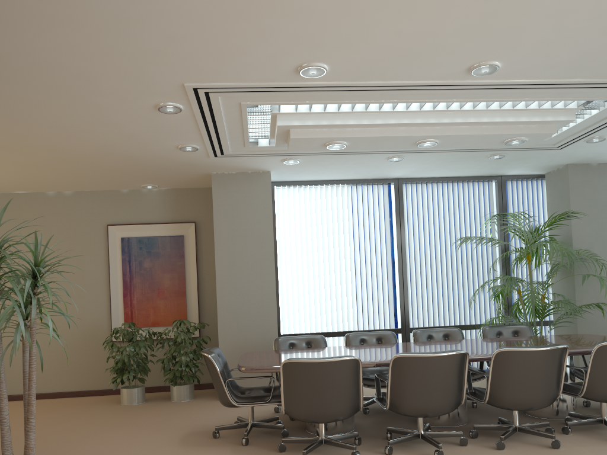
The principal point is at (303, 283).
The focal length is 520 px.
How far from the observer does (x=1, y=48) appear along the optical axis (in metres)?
3.39

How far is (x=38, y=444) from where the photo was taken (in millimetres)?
5158

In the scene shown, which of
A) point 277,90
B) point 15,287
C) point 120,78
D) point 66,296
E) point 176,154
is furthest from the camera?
point 66,296

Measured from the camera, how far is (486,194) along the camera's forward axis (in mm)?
8117

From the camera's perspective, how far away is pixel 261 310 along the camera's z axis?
7010mm

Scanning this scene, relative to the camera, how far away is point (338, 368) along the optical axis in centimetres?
408

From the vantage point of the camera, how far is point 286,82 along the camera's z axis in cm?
413

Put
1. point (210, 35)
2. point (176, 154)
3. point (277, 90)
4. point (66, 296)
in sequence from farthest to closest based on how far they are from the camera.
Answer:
point (66, 296) → point (176, 154) → point (277, 90) → point (210, 35)

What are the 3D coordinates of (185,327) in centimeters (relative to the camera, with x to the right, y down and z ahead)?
(-176, 66, 782)

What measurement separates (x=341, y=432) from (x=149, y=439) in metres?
1.88

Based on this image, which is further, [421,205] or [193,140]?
[421,205]

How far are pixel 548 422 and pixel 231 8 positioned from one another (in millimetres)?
4190

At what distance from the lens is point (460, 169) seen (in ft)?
24.5

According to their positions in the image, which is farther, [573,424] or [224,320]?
[224,320]

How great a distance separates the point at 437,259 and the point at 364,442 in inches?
159

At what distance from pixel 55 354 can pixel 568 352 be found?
6.75 metres

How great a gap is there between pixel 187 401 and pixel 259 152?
11.1 ft

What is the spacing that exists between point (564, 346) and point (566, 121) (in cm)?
236

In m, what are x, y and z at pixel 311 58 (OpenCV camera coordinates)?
(0.06, -1.61, 3.75)

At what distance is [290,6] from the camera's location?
305 cm

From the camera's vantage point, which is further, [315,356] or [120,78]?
[315,356]

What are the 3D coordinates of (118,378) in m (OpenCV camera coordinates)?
(-2.42, 1.25, 6.84)

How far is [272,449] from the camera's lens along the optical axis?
4603mm
